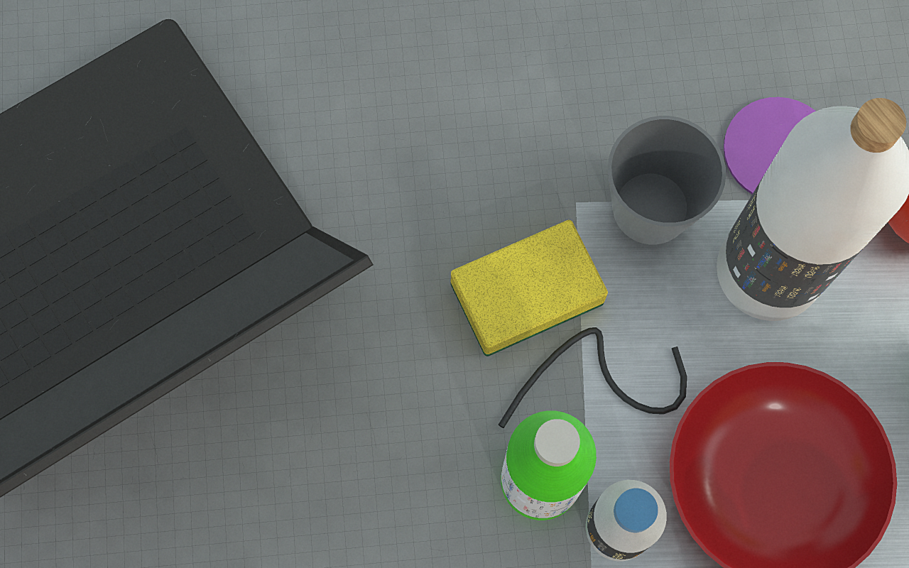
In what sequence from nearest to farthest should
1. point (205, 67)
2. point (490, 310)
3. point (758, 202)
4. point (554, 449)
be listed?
1. point (554, 449)
2. point (758, 202)
3. point (490, 310)
4. point (205, 67)

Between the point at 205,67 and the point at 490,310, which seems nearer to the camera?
the point at 490,310

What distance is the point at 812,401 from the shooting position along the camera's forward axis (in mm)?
1116

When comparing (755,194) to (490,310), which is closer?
(755,194)

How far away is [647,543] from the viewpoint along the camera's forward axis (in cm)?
102.4

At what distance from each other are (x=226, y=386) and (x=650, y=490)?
348 millimetres

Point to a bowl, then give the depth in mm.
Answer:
(782, 470), 1115 mm

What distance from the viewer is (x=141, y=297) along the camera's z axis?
1.143m

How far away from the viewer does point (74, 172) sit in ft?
3.852

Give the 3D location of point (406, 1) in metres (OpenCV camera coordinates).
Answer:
(-0.042, -0.247, 1.234)

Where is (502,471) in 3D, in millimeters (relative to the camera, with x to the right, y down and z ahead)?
(37, 144, 1085)

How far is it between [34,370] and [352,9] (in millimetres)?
407

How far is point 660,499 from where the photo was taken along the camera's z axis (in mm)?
1035

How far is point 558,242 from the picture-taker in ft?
3.734

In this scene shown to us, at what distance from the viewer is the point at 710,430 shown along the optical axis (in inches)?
43.90

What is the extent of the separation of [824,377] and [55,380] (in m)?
0.604

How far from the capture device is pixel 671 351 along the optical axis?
1146 mm

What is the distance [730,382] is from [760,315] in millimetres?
73
